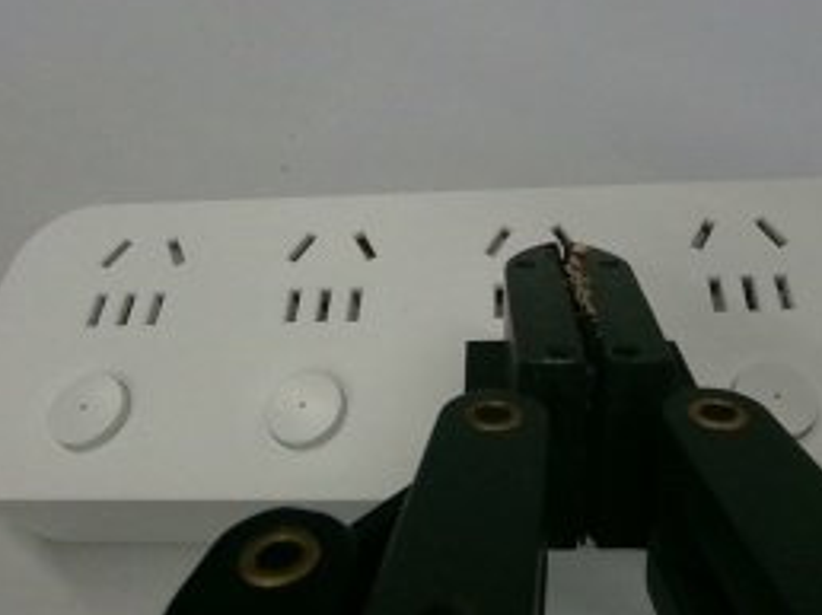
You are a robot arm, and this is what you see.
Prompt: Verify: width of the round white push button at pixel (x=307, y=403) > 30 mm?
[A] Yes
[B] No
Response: [B]

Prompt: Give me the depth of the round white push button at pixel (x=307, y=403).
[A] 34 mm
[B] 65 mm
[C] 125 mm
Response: [C]

